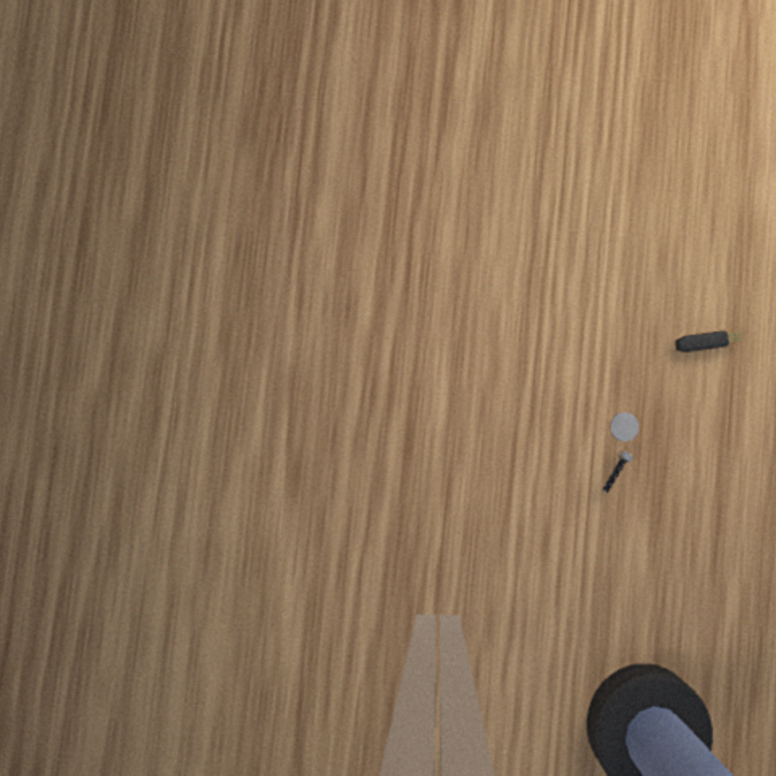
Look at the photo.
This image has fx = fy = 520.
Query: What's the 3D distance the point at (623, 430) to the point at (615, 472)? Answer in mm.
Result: 34 mm
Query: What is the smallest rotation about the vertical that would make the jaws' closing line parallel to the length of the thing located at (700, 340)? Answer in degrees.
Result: 8 degrees
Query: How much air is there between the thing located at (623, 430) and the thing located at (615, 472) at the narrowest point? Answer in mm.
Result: 8 mm
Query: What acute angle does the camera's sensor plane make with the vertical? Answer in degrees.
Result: 87 degrees
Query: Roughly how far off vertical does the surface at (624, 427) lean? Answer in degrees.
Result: 90 degrees
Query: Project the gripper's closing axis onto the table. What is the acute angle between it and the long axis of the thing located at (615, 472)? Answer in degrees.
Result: 58 degrees
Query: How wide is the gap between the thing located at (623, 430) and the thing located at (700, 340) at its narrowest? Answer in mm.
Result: 63 mm
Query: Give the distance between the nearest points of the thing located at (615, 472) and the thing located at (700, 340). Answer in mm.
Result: 92 mm
